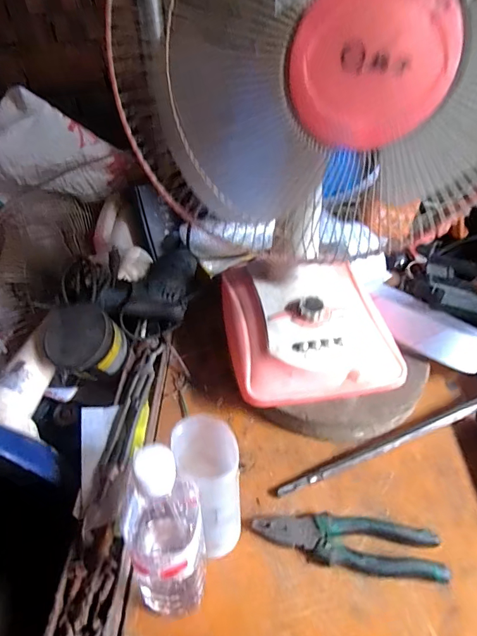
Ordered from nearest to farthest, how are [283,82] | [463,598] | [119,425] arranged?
[283,82]
[463,598]
[119,425]

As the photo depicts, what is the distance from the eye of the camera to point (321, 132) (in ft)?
0.966

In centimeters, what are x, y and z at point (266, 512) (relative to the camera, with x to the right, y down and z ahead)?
(2.7, 21.8, 49.9)

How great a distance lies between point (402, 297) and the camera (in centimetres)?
70.5

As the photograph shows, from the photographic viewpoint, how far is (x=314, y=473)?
1.705 feet

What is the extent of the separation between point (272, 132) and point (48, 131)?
45.7cm

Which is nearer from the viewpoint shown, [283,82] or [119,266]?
[283,82]

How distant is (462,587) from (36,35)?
119.4cm

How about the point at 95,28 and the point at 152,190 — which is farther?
the point at 95,28

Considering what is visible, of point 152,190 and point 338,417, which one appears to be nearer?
point 338,417

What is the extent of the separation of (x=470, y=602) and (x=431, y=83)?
0.474 metres

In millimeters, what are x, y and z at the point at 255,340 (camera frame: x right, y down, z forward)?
(20, 25, 570)

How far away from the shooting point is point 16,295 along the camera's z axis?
67.5 centimetres

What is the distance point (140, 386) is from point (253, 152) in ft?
1.236

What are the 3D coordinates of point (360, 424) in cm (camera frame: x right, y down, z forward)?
(14.9, 12.7, 54.2)

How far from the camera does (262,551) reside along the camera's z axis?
470 millimetres

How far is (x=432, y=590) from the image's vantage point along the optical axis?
17.92 inches

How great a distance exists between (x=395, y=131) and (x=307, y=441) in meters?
0.400

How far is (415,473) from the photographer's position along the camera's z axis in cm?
52.7

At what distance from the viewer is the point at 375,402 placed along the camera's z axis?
561mm

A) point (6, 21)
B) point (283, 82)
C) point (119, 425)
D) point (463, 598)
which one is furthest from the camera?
point (6, 21)

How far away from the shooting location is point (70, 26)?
0.820 meters

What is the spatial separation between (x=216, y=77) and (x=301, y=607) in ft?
1.606
